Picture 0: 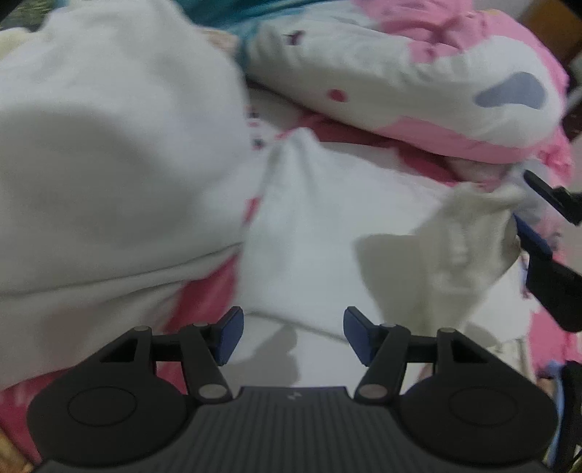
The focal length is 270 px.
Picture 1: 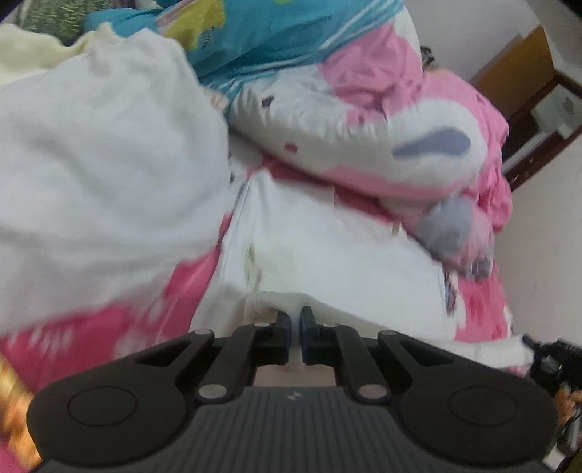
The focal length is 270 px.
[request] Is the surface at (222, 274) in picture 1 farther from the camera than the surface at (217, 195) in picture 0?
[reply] yes
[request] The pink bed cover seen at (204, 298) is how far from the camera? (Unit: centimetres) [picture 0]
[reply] 19.9 cm
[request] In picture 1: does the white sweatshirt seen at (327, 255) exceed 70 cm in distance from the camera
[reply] no
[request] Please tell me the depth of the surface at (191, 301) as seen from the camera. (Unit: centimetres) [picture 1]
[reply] 28.6 cm
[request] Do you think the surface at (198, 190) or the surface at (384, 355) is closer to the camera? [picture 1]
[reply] the surface at (384, 355)
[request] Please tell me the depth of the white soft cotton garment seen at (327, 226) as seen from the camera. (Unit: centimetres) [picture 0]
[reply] 26.4 cm
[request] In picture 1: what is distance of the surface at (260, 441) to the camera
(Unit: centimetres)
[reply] 4.6 cm
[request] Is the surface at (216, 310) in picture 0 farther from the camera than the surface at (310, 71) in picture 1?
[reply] no
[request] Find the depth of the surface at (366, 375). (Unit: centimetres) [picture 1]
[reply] 6.8 cm
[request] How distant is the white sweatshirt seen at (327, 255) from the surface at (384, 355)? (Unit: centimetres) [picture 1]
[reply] 34.3 cm
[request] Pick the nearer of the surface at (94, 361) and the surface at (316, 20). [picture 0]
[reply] the surface at (94, 361)
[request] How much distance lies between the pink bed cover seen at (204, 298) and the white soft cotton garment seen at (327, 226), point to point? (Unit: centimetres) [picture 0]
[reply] 13.5 cm
